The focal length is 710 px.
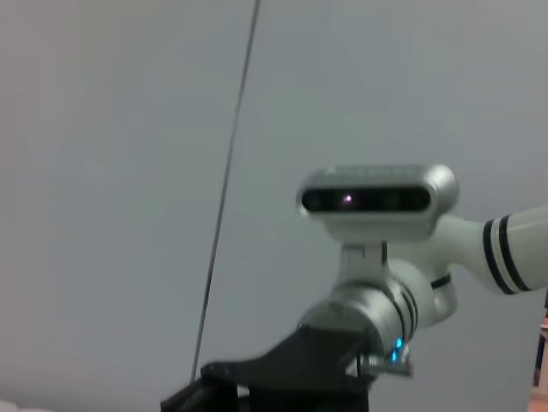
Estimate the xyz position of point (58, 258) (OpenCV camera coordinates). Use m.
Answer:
(-0.273, 0.067, 0.889)

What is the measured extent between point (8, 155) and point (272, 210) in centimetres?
35.4

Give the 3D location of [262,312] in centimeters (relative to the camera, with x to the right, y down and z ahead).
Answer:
(-1.3, 12.7, 84.8)

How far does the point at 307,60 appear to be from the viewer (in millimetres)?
865

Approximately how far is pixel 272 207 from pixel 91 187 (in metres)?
0.233

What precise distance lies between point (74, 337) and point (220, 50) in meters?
0.402

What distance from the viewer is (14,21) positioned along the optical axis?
0.926 m

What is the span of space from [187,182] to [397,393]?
35.0cm

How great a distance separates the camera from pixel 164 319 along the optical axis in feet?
2.830

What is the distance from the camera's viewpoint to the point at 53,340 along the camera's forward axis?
87.9 centimetres

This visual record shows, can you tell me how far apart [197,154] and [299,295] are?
0.699ft

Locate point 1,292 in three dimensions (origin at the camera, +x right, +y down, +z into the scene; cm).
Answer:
(-34.9, 11.1, 89.5)

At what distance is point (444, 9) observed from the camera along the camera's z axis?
84.7 centimetres

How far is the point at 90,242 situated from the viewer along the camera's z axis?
88.4 cm

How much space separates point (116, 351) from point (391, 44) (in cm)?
49.7

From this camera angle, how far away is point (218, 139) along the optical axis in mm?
873

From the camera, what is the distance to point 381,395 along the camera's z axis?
0.813m

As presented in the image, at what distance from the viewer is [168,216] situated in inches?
34.36
